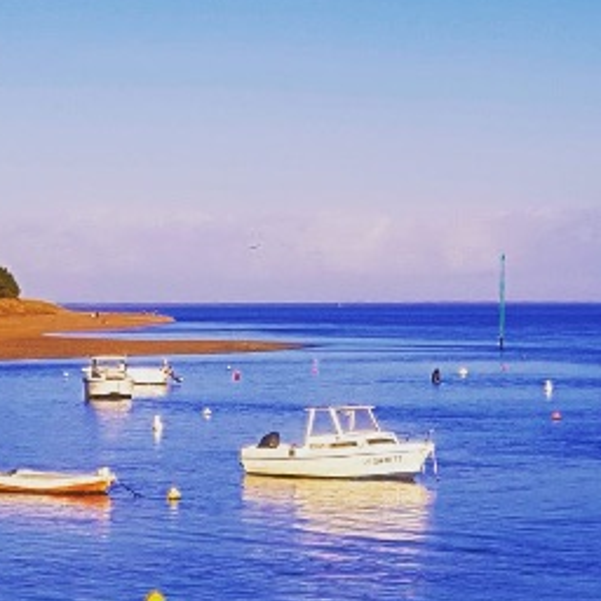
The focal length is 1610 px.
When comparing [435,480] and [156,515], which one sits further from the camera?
[435,480]

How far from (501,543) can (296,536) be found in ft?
16.6

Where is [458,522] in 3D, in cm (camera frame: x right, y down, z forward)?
(408, 572, 4124)

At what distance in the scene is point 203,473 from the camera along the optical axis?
53.0m

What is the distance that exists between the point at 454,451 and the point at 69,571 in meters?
29.0

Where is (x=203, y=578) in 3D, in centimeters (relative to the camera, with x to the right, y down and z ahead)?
(-196, 562, 3224)

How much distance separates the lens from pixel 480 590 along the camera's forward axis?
30795 mm

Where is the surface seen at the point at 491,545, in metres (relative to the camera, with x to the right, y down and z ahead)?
(4.42, 5.68, 36.99)

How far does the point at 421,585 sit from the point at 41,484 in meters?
17.3

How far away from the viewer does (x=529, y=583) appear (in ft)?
104

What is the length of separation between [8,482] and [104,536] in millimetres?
8704

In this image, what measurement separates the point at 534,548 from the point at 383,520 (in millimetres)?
6744

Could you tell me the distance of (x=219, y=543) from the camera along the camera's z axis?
37427 mm

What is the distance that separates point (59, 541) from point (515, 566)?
11008mm

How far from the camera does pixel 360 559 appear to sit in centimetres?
3525

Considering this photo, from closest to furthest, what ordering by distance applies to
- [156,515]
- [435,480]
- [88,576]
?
[88,576] < [156,515] < [435,480]

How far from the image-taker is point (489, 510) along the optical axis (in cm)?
4374

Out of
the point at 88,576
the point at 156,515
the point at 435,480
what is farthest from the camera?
the point at 435,480

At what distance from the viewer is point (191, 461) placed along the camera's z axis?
56616 millimetres

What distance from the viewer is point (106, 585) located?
31.3m

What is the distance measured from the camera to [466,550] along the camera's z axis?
3620cm

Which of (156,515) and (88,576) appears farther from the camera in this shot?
(156,515)
